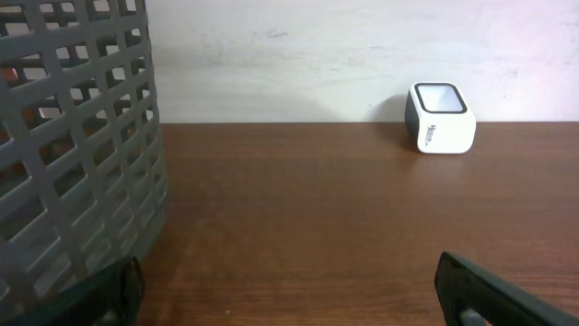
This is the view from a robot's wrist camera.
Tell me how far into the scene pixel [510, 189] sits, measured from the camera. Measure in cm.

41

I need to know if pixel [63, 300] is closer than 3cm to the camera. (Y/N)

N

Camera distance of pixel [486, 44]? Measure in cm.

55

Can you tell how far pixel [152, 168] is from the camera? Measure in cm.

31

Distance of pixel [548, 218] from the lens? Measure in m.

0.36

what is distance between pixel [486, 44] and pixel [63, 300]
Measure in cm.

68

